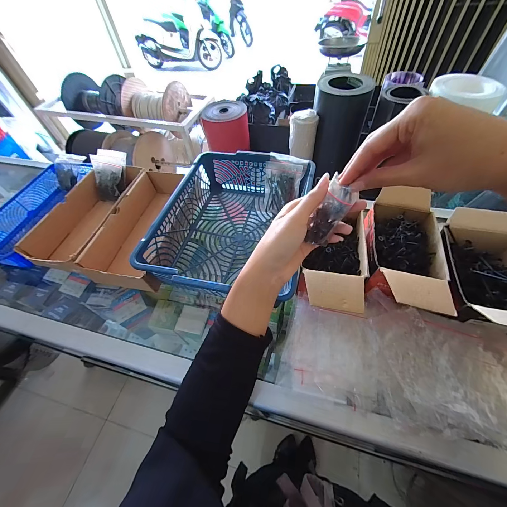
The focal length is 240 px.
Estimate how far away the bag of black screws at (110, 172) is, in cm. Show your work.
Edges: (108, 149), (108, 201)
Actual size ≈ 11.3 cm
Size in pixels = 201 - 149 = 52 px
Distance from the camera = focal length × actual size / size in pixels = 240 × 11.3 / 52 = 52.2 cm
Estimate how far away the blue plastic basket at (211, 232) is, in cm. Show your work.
Edges: (252, 151), (169, 285)
Actual size ≈ 27.4 cm
Size in pixels = √((252 - 169)² + (285 - 151)²) = 158 px
Distance from the camera = focal length × actual size / size in pixels = 240 × 27.4 / 158 = 41.6 cm
